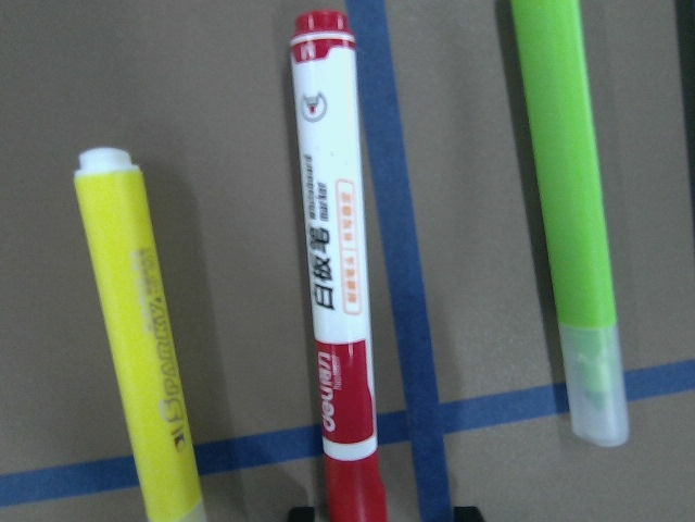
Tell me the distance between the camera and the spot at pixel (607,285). About 13.5 centimeters from the camera.
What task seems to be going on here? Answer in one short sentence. The gripper seems to be lining up to pick up the red and white whiteboard marker.
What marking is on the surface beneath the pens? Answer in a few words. Crossing blue lines
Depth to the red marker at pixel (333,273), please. Close to 12.7 centimeters.
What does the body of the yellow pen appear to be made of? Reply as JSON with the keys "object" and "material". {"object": "yellow pen", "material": "plastic"}
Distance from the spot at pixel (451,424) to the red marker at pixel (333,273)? I'd say 6.4 centimeters.
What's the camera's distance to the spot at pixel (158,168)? 13.5 centimeters, roughly.
